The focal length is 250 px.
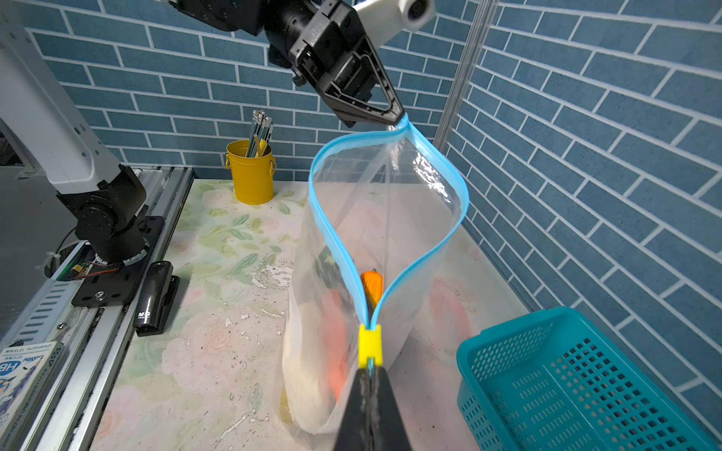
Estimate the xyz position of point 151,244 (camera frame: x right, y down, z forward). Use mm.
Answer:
(-406, 15, 477)

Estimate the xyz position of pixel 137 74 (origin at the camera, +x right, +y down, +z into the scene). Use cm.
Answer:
(-48.9, -32.2, 54.0)

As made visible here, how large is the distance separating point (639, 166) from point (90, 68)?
1013mm

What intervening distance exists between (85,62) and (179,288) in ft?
1.58

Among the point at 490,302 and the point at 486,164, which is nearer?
the point at 490,302

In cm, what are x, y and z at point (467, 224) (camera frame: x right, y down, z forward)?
(29.9, -3.3, 75.8)

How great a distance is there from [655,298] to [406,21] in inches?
19.87

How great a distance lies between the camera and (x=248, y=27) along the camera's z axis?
24.4cm

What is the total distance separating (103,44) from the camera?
501 mm

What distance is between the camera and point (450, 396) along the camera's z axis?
39.2 cm

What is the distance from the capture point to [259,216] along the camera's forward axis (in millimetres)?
600

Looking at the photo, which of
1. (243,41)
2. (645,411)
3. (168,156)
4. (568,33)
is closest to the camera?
(645,411)

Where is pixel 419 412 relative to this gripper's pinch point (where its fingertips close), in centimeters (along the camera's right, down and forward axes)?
(7.6, 18.7, 27.4)

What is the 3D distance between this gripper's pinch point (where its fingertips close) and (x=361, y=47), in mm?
248

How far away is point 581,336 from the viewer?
0.41 metres

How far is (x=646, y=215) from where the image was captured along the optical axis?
0.39 m

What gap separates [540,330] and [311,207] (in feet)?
1.40

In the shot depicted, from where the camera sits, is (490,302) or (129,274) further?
(490,302)

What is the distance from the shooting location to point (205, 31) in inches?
20.80

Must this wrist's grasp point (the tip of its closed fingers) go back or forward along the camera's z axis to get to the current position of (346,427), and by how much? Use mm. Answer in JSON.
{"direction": "back", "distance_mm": 28}

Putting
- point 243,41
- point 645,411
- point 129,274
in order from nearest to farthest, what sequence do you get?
1. point 645,411
2. point 129,274
3. point 243,41

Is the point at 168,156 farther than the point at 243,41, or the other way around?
the point at 168,156

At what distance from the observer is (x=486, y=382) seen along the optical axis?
41.4cm

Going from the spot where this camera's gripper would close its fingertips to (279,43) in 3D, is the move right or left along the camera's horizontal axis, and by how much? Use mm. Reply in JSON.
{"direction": "left", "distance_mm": 91}

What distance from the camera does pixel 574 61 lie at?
0.47m

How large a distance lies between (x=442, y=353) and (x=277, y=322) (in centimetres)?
28.4

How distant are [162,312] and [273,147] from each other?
47.7 cm
